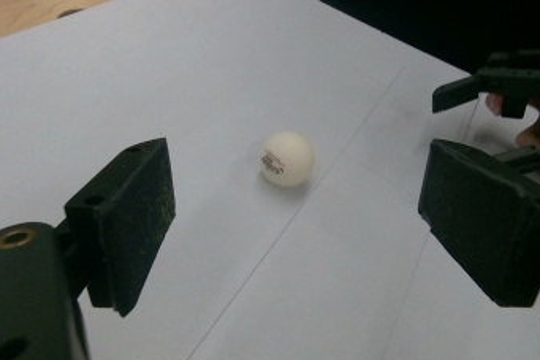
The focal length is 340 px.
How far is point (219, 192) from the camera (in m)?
0.25
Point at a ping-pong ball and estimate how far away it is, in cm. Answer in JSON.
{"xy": [289, 154], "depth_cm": 23.5}
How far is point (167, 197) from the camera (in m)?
0.10
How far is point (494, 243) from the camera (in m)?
0.08
